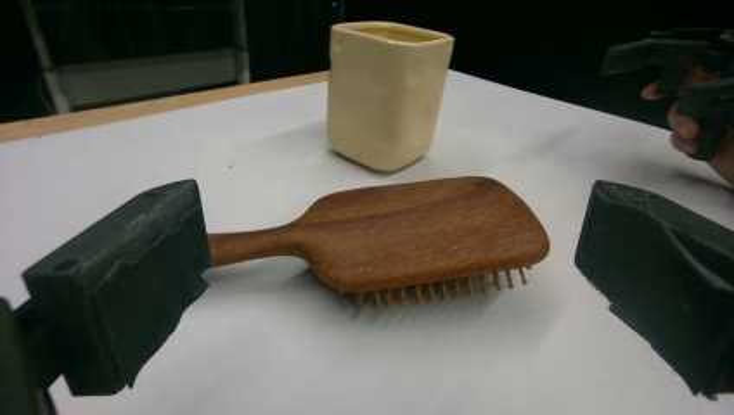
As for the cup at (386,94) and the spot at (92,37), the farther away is the spot at (92,37).
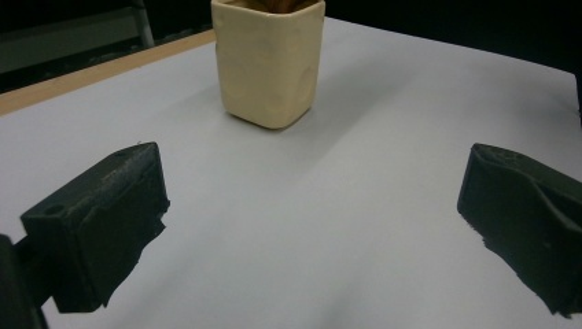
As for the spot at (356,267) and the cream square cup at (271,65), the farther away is the cream square cup at (271,65).
